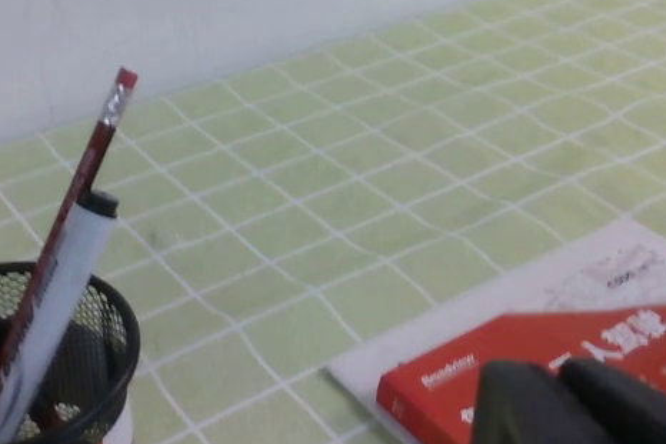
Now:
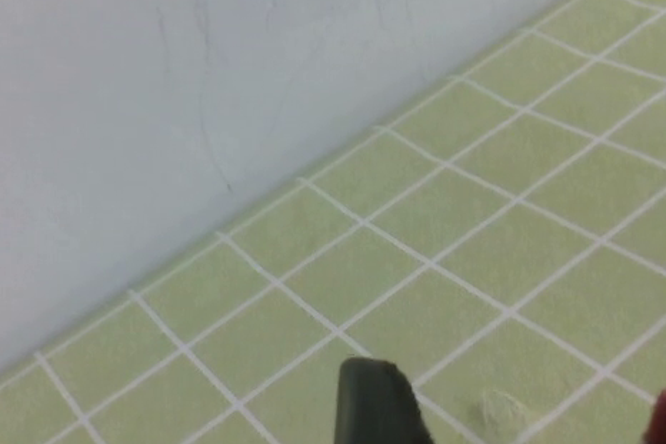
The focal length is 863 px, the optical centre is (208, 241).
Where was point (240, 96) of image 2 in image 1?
[71, 45]
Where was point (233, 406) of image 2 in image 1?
[16, 217]
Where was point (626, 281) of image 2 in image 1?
[260, 193]
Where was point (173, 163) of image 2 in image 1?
[17, 76]
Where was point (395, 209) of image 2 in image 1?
[152, 139]
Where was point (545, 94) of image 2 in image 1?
[264, 99]
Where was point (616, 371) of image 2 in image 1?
[236, 229]
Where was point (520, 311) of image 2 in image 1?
[199, 197]
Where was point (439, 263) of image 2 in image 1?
[166, 170]
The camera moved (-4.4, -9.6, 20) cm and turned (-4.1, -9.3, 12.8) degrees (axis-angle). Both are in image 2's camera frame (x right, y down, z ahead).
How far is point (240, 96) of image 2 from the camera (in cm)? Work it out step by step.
Same point in image 1: (71, 45)
Lens distortion: small
With the camera's turn undone = (71, 45) rotated by (4.1, 9.3, -12.8) degrees = (163, 3)
Disparity in y = 3 − 96 = -93 px
Pixels from centre = 3 − 241 = -238 px
Depth = (focal length × move down − pixels from centre × move ahead) / disparity = (863 × (-9.6) − (-238) × 20) / (-93) = (-8284.8 − (-4760)) / (-93) = -3524.8 / (-93) = 37.9 cm
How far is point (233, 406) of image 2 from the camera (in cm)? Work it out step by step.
Same point in image 1: (16, 217)
Lens distortion: small
With the camera's turn undone = (16, 217) rotated by (4.1, 9.3, -12.8) degrees = (150, 184)
Disparity in y = 184 − 406 = -222 px
Pixels from centre = 184 − 241 = -57 px
Depth = (focal length × move down − pixels from centre × move ahead) / disparity = (863 × (-9.6) − (-57) × 20) / (-222) = (-8284.8 − (-1140)) / (-222) = -7144.8 / (-222) = 32.2 cm
